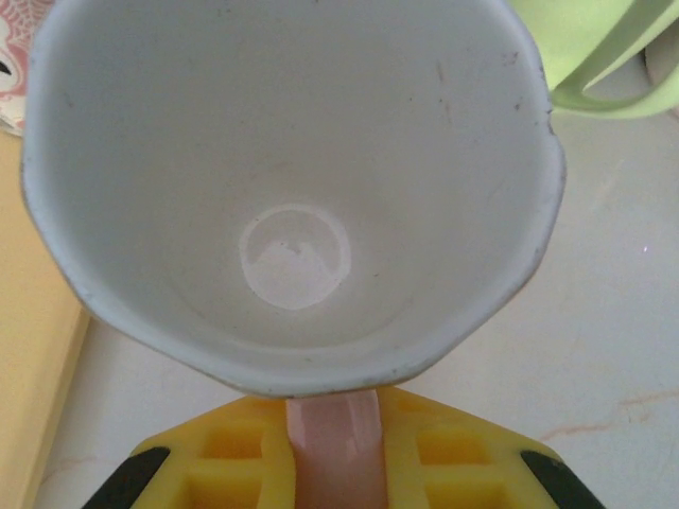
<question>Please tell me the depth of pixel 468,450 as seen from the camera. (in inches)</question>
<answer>2.7 in</answer>
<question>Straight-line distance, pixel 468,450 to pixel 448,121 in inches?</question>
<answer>2.5 in</answer>
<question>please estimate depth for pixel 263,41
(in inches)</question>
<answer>3.4 in</answer>
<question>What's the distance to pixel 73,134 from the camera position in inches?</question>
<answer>2.5 in</answer>
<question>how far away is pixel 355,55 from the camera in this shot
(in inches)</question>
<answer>3.5 in</answer>
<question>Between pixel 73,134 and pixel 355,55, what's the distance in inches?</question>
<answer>2.3 in</answer>
